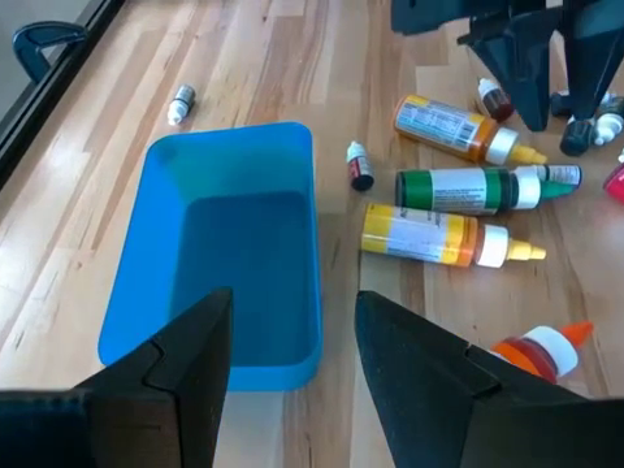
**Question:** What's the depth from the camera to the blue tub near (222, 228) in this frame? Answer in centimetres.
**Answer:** 35.0 cm

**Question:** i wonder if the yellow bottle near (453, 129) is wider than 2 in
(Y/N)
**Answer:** N

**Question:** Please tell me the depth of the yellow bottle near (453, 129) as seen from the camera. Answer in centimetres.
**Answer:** 34.0 cm

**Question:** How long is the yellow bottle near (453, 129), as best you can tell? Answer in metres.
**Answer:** 0.121 m

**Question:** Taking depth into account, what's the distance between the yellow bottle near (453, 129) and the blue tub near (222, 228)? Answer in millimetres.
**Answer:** 204 mm

